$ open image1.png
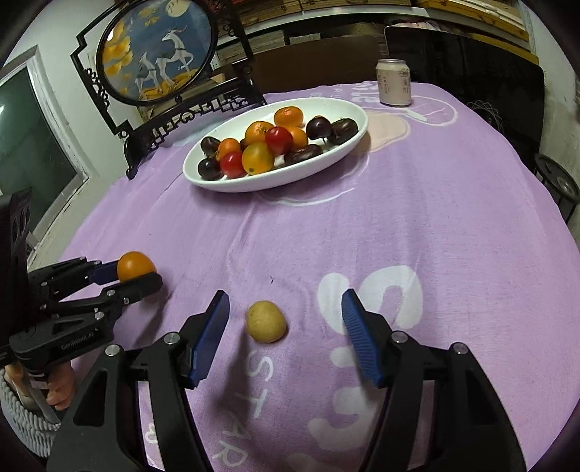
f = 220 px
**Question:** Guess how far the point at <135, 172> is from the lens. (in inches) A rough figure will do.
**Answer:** 18 in

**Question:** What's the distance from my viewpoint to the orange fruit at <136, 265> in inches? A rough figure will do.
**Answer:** 6 in

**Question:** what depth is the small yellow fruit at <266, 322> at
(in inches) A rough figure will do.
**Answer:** 5 in

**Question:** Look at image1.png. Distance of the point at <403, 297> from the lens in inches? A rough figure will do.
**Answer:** 5 in

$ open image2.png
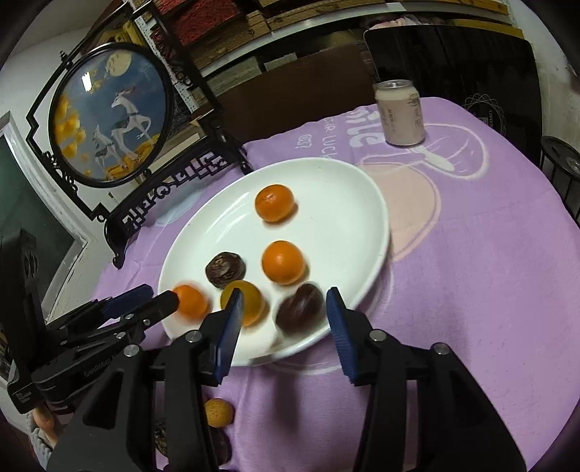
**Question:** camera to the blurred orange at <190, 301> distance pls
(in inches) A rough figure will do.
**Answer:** 8 in

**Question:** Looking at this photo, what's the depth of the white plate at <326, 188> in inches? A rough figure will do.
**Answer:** 10 in

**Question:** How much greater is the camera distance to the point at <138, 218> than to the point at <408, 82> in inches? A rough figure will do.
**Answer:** 9 in

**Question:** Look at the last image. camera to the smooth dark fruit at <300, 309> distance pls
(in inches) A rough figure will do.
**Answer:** 6 in

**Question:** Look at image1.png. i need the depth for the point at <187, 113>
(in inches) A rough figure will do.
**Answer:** 18 in

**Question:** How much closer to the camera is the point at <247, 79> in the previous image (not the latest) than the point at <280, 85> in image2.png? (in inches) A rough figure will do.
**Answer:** 17 in

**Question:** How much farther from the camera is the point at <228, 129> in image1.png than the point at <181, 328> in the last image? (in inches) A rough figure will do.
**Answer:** 6 in

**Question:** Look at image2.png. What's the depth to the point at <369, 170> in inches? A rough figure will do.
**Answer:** 10 in

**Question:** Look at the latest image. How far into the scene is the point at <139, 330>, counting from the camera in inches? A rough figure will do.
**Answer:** 5 in

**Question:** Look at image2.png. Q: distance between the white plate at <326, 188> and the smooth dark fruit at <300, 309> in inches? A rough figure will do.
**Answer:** 6 in

